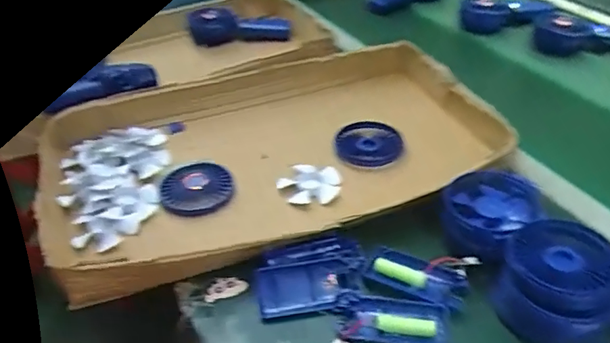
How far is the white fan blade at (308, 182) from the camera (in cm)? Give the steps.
Endpoints: (275, 184), (341, 184)
Real size ~ 7.7 cm
Apparent size = 341 - 275 = 66 px
Focal length ~ 540 px
Distance from the camera = focal length * real size / apparent size = 540 * 7.7 / 66 = 63.0 cm
